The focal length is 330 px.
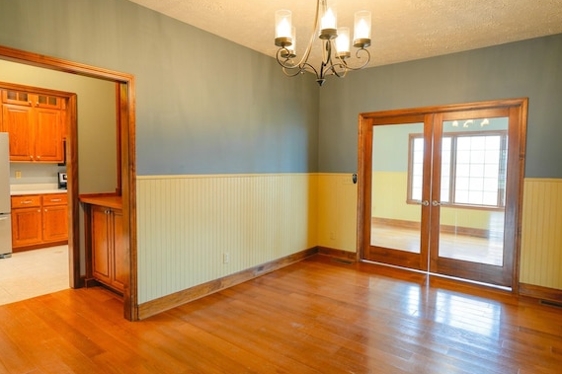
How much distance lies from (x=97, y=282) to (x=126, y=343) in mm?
1524

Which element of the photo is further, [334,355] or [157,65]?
[157,65]

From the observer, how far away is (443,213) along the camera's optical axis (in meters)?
4.19

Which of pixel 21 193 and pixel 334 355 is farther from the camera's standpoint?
pixel 21 193

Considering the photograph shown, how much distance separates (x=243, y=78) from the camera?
12.7 feet

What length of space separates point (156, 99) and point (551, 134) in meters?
3.98

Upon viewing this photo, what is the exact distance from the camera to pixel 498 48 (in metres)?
3.65

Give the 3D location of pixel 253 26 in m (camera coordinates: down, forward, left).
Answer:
(-1.59, 3.28, 0.27)

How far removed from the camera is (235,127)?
12.5 ft

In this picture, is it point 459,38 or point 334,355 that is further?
point 459,38

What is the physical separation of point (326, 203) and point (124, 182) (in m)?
3.04

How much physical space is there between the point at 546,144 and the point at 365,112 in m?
2.10

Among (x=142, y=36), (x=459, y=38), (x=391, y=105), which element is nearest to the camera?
(x=142, y=36)

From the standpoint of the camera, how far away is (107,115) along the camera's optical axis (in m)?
4.13

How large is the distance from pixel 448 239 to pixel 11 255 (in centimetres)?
611

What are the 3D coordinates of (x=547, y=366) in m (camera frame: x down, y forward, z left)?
(1.25, 2.31, -1.86)

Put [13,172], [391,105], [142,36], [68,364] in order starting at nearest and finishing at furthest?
[68,364], [142,36], [391,105], [13,172]

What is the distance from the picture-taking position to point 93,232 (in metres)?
3.83

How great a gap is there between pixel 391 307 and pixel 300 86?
3.11 metres

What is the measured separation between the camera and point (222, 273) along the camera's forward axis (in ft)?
12.4

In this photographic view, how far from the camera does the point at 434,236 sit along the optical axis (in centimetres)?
426

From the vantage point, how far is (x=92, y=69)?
264 cm

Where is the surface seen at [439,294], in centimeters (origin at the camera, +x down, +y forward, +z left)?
(117, 362, -172)
